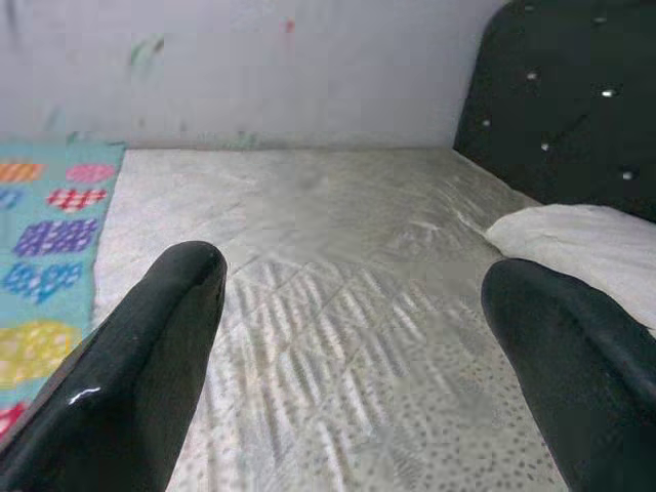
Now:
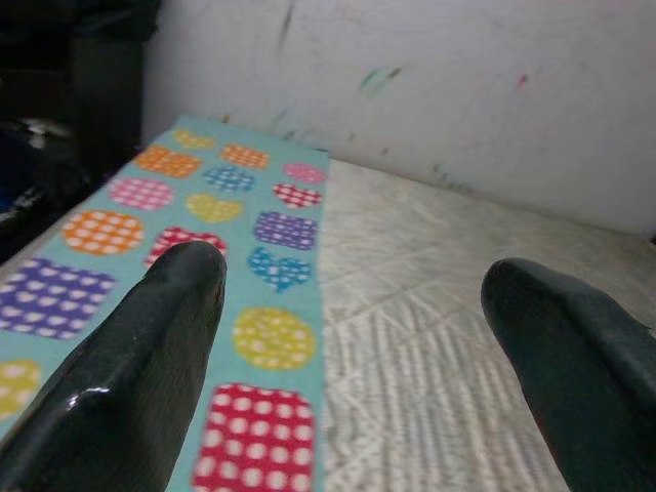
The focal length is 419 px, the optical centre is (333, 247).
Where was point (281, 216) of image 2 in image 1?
[54, 224]
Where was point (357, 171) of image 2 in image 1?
[157, 155]
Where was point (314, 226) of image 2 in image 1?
[95, 223]
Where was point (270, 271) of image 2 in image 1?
[30, 284]
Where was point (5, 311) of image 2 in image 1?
out of view
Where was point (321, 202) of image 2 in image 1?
[107, 197]
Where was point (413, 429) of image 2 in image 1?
hidden
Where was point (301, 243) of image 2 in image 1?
[77, 244]
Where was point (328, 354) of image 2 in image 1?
hidden
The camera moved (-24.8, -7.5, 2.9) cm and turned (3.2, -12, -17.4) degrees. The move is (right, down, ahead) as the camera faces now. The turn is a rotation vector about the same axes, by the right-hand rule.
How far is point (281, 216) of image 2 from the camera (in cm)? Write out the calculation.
Match in image 1: (54, 224)
Lens distortion: small
With the camera's turn undone = (54, 224) rotated by (-3.2, 12, 17.4) degrees = (180, 187)
Disparity in x = 180 - 281 = -101 px
Pixels from centre = 180 - 333 = -153 px
Depth = (focal length * move right - pixels from centre * move ahead) / disparity = (419 * (-24.8) - (-153) * 2.9) / (-101) = (-10391.2 - (-443.7)) / (-101) = -9947.5 / (-101) = 98.5 cm
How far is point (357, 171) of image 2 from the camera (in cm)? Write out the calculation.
Match in image 1: (157, 155)
Lens distortion: small
With the camera's turn undone = (157, 155) rotated by (-3.2, 12, 17.4) degrees = (282, 151)
Disparity in x = 282 - 357 = -75 px
Pixels from centre = 282 - 333 = -51 px
Depth = (focal length * move right - pixels from centre * move ahead) / disparity = (419 * (-24.8) - (-51) * 2.9) / (-75) = (-10391.2 - (-147.9)) / (-75) = -10243.3 / (-75) = 136.6 cm
